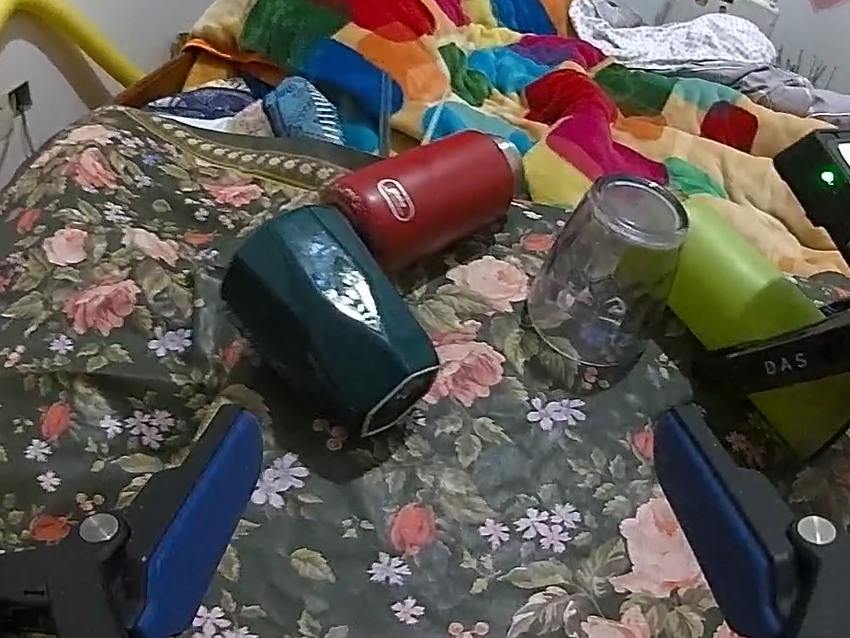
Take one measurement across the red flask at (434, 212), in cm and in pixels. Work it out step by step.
True size ≈ 5.9 cm
Opposite edges: (411, 149), (448, 248)
Apparent size = √((448 - 411)² + (248 - 149)²) = 106 px
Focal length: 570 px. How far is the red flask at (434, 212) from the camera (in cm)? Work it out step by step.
Depth = focal length · true size / apparent size = 570 · 5.9 / 106 = 31.7 cm
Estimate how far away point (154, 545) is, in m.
0.07
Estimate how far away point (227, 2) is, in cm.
71.5
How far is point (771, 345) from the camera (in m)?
0.23
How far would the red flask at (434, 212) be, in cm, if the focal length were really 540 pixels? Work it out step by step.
Depth = focal length · true size / apparent size = 540 · 5.9 / 106 = 30.1 cm
